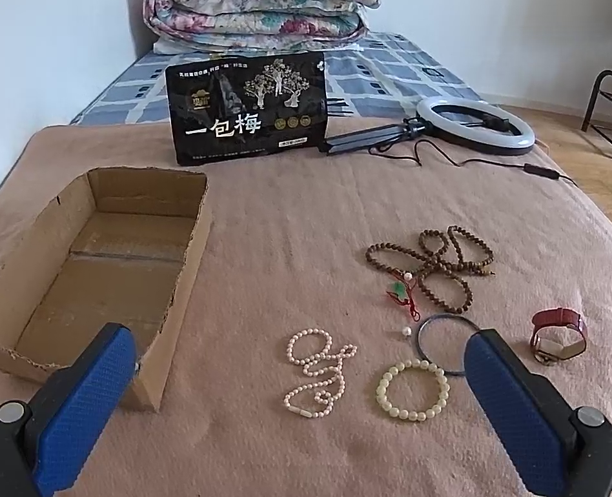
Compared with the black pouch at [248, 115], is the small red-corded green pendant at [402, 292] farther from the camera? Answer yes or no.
No
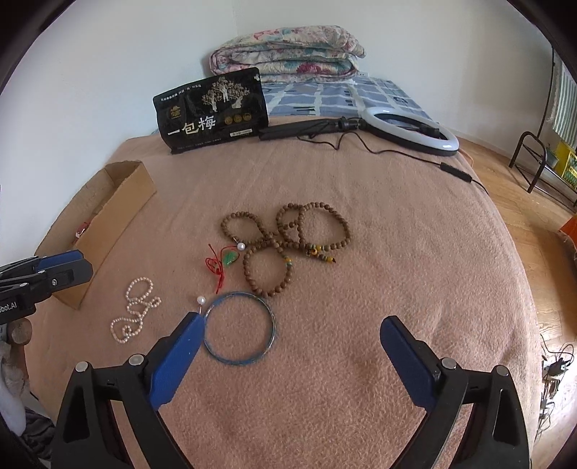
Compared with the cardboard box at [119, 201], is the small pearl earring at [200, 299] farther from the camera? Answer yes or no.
No
